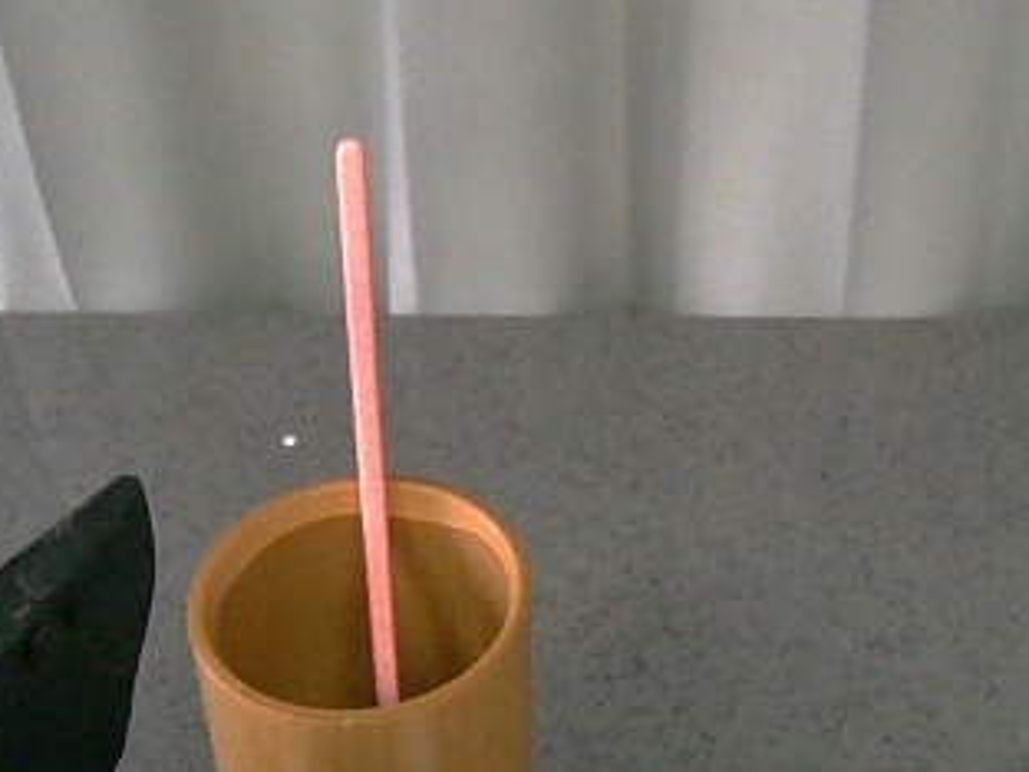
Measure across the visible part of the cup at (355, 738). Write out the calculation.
Actual span ≈ 7.4 cm
Endpoints: (211, 741), (528, 735)
Span in the image = √((528 - 211)² + (741 - 735)²) = 317 px
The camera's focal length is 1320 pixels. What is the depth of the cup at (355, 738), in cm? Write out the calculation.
Distance = focal length · actual span / span in the image = 1320 · 7.4 / 317 = 30.8 cm
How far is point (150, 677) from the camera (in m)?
0.454
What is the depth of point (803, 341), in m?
0.626
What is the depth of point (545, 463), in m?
0.552
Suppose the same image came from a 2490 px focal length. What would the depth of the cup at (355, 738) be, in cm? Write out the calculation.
Distance = focal length · actual span / span in the image = 2490 · 7.4 / 317 = 58.1 cm
